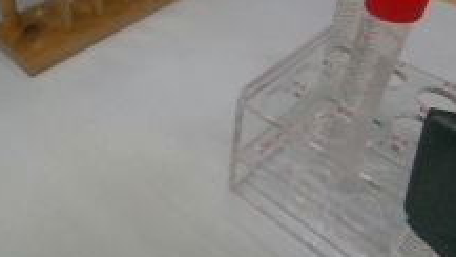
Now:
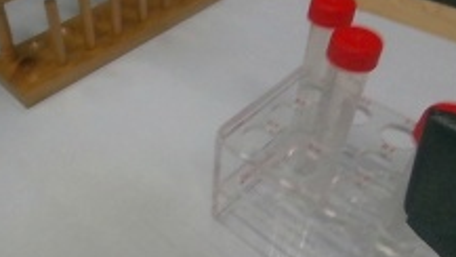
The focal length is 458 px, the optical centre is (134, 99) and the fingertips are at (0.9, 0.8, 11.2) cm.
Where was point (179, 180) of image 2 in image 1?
[193, 150]
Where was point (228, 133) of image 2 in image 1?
[251, 95]
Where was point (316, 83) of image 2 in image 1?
[344, 44]
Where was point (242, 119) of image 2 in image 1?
[267, 79]
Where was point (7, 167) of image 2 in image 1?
[10, 137]
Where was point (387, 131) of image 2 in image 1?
[424, 94]
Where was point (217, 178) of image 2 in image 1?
[236, 145]
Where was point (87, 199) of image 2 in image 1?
[95, 170]
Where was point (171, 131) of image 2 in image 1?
[184, 101]
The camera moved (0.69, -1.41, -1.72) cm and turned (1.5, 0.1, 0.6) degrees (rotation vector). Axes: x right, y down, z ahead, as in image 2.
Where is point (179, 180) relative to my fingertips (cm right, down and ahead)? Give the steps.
Same point in image 1: (193, 150)
Lens distortion: small
With the camera's turn undone = (193, 150) rotated by (-1.5, -0.1, -0.6) degrees = (193, 162)
Disparity in y = 162 - 180 = -18 px
Pixels from centre = 162 - 99 = 63 px
Depth = (focal length * move down - pixels from centre * move ahead) / disparity = (458 * (-1.41) - 63 * (-1.72)) / (-18) = (-645.78 - (-108.36)) / (-18) = -537.42 / (-18) = 29.9 cm
Right of the camera = (x - centre x) * depth / focal length = (179 - 134) * 29.9 / 458 = 2.9 cm
Down from the camera = (y - centre y) * depth / focal length = (180 - 99) * 29.9 / 458 = 5.3 cm
Offset = (right, down, depth) - fingertips = (2.9, 5.3, 29.9) - (0.9, 0.8, 11.2) = (2.0, 4.5, 18.7) cm
If I closed now, would that point be between the fingertips? no
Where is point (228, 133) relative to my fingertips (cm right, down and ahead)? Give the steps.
Same point in image 1: (251, 95)
Lens distortion: small
With the camera's turn undone = (251, 95) rotated by (-1.5, -0.1, -0.6) degrees = (250, 106)
Disparity in y = 106 - 133 = -27 px
Pixels from centre = 106 - 99 = 7 px
Depth = (focal length * move down - pixels from centre * move ahead) / disparity = (458 * (-1.41) - 7 * (-1.72)) / (-27) = (-645.78 - (-12.04)) / (-27) = -633.74 / (-27) = 23.5 cm
Right of the camera = (x - centre x) * depth / focal length = (228 - 134) * 23.5 / 458 = 4.8 cm
Down from the camera = (y - centre y) * depth / focal length = (133 - 99) * 23.5 / 458 = 1.7 cm
Offset = (right, down, depth) - fingertips = (4.8, 1.7, 23.5) - (0.9, 0.8, 11.2) = (3.9, 0.9, 12.3) cm
If I closed now, would that point be between the fingertips? no
